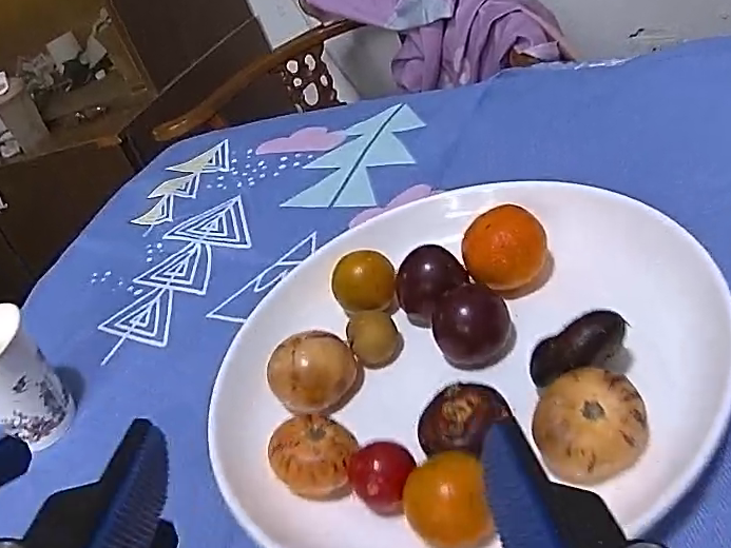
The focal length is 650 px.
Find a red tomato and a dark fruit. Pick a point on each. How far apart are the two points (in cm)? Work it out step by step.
Red tomato: at (379, 468), depth ≈ 25.9 cm
Dark fruit: at (431, 268), depth ≈ 33.8 cm
Difference in the image plane ≈ 8.9 cm
Depth difference = 33.8 − 25.9 = 7.9 cm
Straight-line distance = √(difference in the image plane² + depth difference²) = √(8.9² + 7.9²) = 11.9 cm
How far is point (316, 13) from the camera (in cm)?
116.1
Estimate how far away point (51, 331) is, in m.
0.521
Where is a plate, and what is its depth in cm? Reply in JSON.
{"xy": [619, 254], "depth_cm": 32.5}
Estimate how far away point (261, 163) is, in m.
0.606
